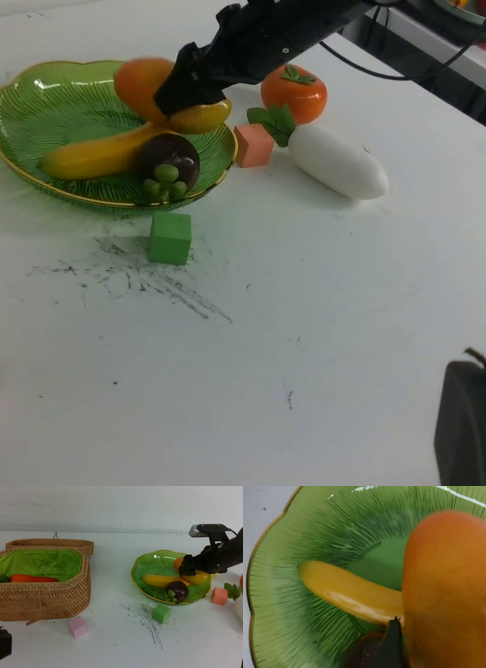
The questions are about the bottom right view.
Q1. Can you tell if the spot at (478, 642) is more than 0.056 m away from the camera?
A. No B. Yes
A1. B.

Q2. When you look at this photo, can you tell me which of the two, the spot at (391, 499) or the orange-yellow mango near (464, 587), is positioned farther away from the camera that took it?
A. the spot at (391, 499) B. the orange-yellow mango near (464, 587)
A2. A.

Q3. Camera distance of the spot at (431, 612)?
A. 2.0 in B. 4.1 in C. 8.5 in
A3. B.

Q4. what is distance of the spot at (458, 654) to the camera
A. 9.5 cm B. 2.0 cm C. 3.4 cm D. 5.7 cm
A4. A.

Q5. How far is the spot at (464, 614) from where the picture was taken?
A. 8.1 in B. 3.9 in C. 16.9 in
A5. B.

